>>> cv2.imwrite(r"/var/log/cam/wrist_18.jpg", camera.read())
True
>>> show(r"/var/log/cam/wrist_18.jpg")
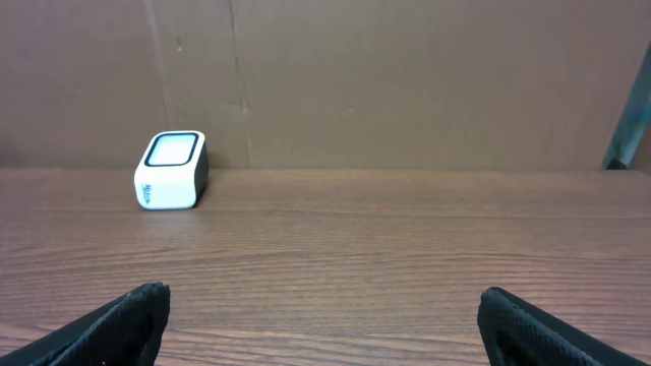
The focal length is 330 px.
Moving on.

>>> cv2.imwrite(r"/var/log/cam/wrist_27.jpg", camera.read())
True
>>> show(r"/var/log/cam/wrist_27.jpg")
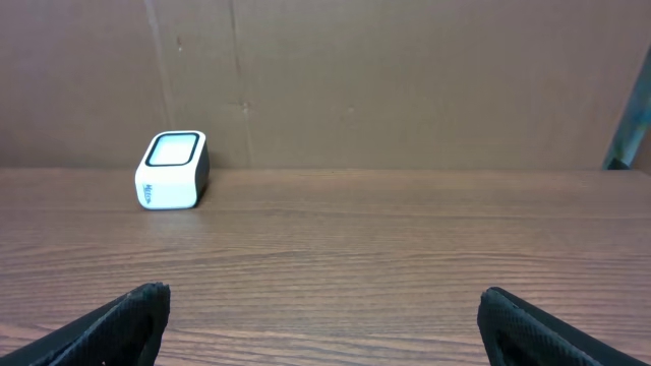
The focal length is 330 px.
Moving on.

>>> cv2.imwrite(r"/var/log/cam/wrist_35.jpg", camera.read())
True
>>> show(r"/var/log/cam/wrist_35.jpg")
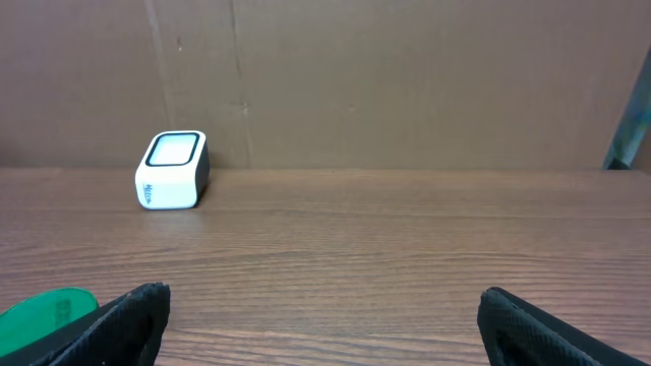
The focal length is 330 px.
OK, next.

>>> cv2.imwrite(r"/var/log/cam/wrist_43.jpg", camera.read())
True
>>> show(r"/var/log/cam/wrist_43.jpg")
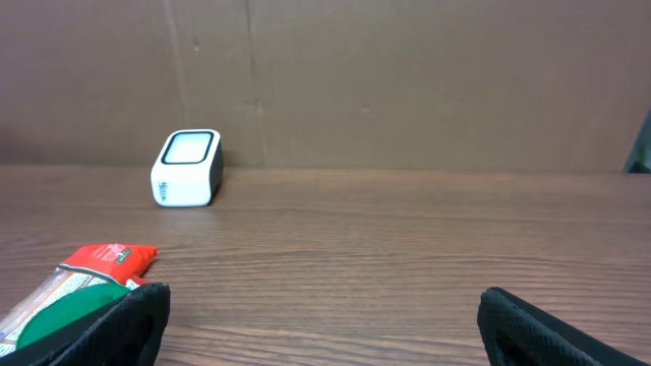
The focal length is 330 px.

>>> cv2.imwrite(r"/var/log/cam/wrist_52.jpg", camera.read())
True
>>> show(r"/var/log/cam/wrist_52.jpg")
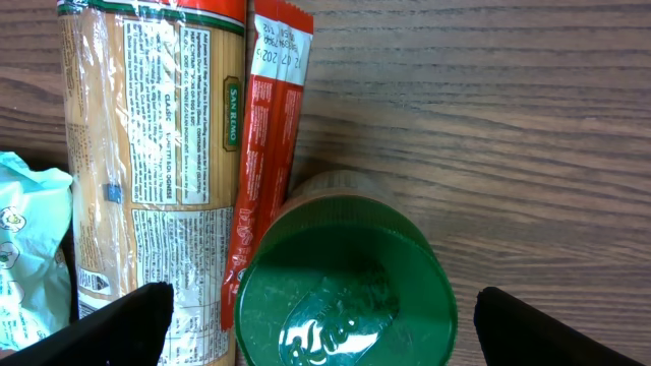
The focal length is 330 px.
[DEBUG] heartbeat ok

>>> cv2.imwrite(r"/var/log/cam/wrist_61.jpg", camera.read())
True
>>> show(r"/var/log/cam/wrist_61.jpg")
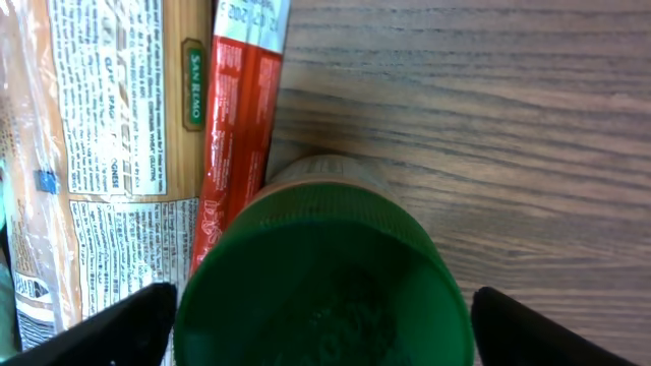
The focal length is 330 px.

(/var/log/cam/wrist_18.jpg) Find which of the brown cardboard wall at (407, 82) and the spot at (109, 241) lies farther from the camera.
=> The brown cardboard wall at (407, 82).
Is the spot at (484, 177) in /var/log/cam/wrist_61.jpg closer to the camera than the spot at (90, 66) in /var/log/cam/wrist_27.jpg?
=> Yep.
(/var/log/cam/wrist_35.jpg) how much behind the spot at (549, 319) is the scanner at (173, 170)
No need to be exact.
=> About 42 cm.
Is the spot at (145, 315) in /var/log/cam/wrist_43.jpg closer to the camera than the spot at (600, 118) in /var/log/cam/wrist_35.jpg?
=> Yep.
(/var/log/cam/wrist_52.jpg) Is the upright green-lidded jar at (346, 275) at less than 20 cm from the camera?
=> Yep.
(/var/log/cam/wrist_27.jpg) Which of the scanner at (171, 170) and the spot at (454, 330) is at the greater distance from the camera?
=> The scanner at (171, 170).
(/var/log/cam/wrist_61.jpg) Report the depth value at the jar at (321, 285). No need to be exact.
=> About 7 cm.
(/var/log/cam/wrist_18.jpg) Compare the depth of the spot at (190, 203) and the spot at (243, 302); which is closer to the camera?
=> The spot at (243, 302).
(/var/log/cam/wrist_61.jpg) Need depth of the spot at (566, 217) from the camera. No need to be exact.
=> About 15 cm.
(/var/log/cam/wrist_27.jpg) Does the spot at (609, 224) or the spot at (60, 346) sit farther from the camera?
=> The spot at (609, 224).
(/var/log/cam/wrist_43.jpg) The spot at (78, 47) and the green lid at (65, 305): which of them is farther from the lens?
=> The spot at (78, 47).
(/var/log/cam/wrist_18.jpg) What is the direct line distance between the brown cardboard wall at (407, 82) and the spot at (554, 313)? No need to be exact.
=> About 39 cm.
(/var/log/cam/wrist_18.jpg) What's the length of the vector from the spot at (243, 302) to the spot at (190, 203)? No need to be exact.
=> About 22 cm.
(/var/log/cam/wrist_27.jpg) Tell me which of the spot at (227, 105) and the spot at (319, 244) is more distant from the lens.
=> The spot at (227, 105).
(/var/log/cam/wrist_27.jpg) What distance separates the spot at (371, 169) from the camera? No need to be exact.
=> About 63 cm.
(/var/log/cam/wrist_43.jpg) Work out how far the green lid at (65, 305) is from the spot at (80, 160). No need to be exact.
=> About 59 cm.
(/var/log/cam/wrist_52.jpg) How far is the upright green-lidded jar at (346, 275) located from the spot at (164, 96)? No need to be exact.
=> About 10 cm.
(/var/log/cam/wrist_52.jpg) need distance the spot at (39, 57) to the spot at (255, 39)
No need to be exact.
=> About 12 cm.
